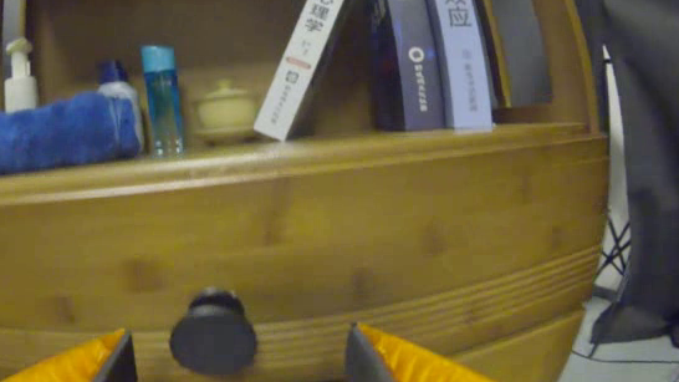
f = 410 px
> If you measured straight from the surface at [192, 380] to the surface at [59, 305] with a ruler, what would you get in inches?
3.5 inches.
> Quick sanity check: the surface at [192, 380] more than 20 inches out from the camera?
Nope.
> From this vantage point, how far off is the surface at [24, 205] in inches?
6.2 inches.
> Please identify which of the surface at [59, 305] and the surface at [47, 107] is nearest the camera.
The surface at [59, 305].
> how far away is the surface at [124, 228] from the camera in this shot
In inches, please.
6.9 inches.
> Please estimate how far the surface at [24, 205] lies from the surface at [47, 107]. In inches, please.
6.1 inches.
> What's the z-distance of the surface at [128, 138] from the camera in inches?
12.0 inches.
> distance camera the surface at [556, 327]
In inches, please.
10.2 inches.
